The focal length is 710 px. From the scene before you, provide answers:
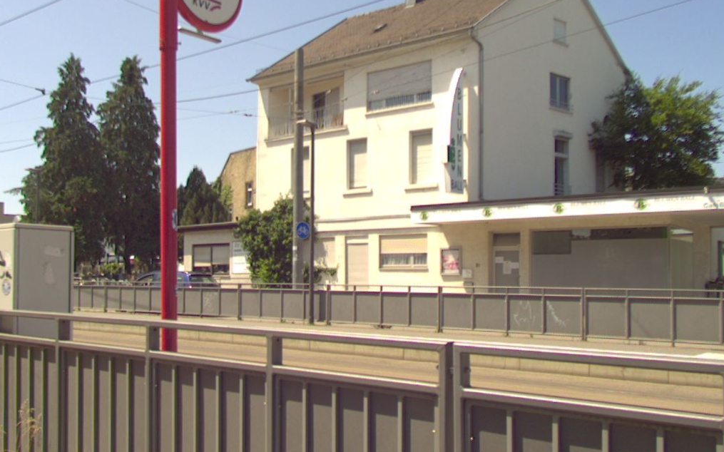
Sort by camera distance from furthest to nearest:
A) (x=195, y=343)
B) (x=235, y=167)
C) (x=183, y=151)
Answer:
(x=235, y=167)
(x=195, y=343)
(x=183, y=151)

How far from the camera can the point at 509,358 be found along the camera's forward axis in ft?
36.0

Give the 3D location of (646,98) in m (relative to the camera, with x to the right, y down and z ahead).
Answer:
(12.07, -5.31, 32.32)

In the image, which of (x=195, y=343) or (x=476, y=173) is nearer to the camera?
(x=195, y=343)

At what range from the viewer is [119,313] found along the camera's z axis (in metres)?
3.10

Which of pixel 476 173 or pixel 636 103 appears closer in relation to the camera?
pixel 476 173

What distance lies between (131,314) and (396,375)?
782cm

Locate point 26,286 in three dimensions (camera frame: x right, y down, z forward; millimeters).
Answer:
(-1836, 321, 3718)

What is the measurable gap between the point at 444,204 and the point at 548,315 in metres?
13.9

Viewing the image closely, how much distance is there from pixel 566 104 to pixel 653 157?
15.5ft

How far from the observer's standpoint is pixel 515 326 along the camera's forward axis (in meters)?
13.9

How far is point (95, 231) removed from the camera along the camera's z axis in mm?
45875

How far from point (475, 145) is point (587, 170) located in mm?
7372

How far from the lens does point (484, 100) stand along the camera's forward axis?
27.0 metres

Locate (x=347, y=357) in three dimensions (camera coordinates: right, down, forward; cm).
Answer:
(-27, 224, 1244)

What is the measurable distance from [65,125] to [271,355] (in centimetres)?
3921

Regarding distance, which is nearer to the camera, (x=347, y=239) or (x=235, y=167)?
(x=347, y=239)

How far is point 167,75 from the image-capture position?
327 cm

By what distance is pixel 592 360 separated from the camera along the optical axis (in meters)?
10.3

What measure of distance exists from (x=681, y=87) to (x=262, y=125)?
59.7ft

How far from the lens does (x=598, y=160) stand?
3264 centimetres

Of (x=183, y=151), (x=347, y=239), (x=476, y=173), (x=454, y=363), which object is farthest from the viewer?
(x=347, y=239)

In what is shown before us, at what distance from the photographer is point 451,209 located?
24.5 m
